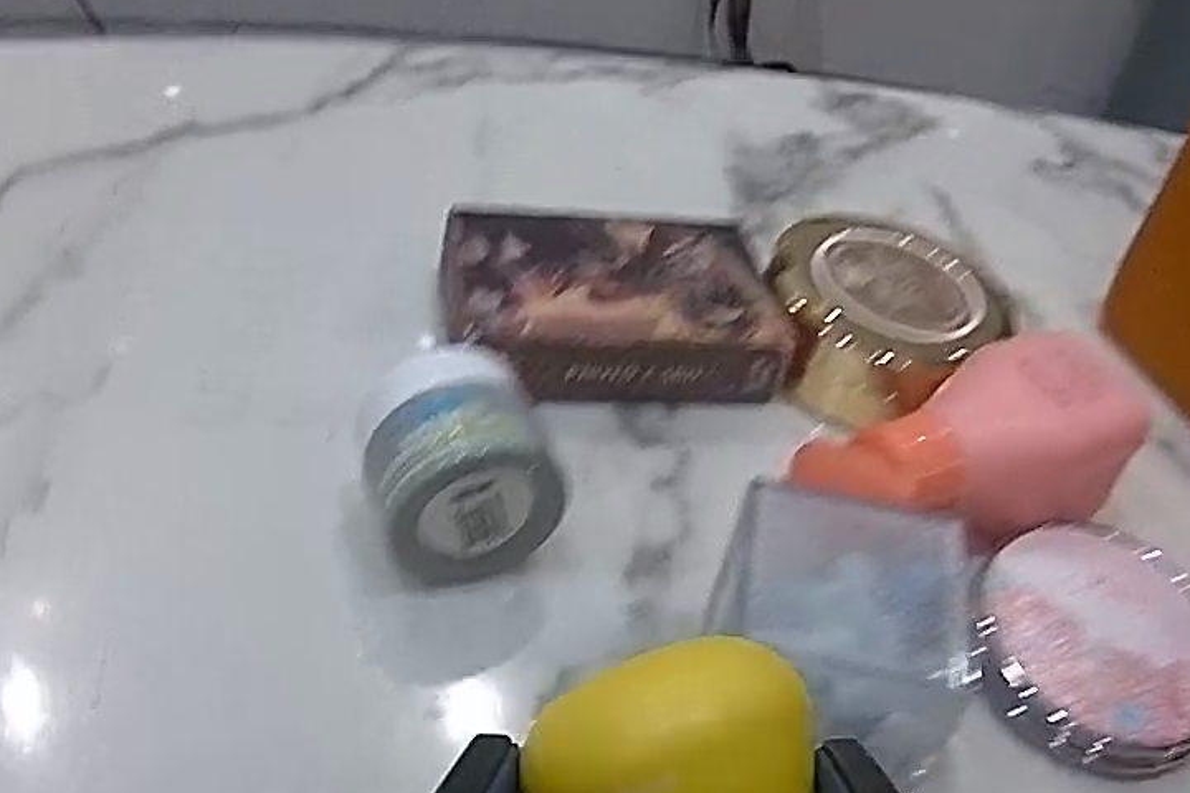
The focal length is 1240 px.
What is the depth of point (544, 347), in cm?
30.4
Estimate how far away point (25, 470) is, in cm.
26.1
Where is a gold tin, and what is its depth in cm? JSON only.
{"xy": [883, 308], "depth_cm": 33.5}
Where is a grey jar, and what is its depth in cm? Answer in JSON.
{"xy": [461, 481], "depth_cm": 24.8}
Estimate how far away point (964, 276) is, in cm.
35.7
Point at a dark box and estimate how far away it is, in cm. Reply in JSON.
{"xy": [618, 308], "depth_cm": 31.5}
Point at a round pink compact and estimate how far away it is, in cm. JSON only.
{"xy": [1106, 671], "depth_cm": 27.6}
